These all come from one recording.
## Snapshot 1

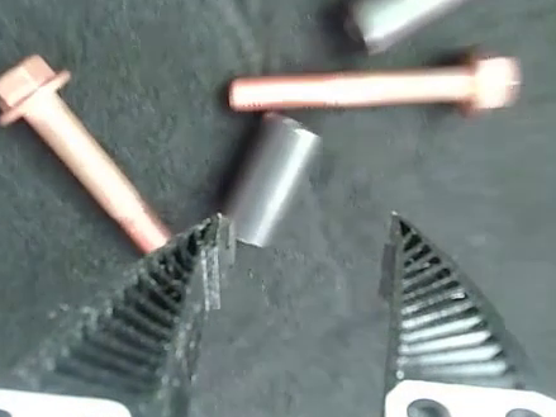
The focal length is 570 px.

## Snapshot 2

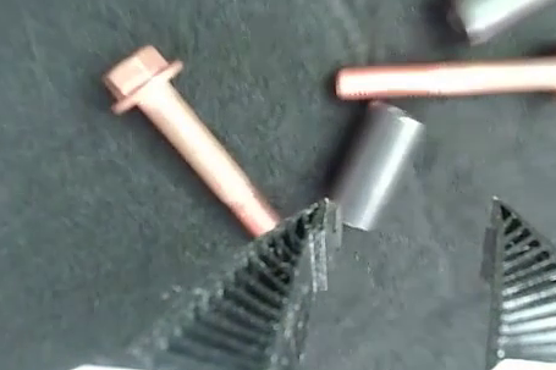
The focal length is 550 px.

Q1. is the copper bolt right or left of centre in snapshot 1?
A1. left

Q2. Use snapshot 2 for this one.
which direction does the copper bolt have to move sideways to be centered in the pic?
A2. right

